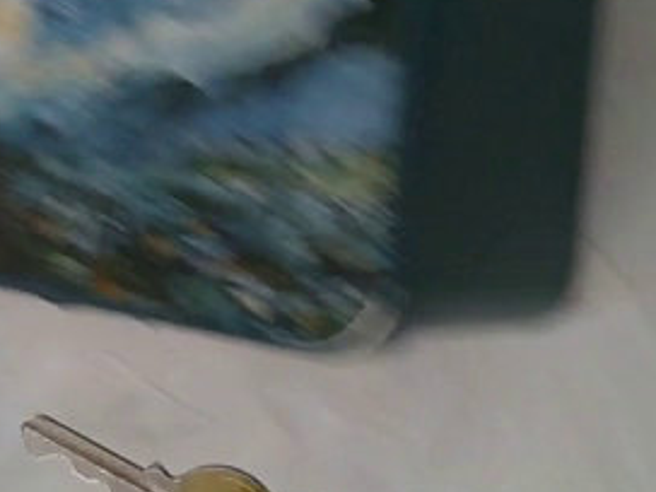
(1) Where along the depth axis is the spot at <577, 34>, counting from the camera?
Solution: 7.7 inches
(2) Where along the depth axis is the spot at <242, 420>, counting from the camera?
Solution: 10.4 inches
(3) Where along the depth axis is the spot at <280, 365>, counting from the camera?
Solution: 10.1 inches
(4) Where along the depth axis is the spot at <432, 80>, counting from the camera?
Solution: 5.9 inches
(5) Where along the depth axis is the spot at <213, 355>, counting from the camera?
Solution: 10.7 inches
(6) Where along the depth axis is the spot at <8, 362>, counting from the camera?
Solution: 13.1 inches
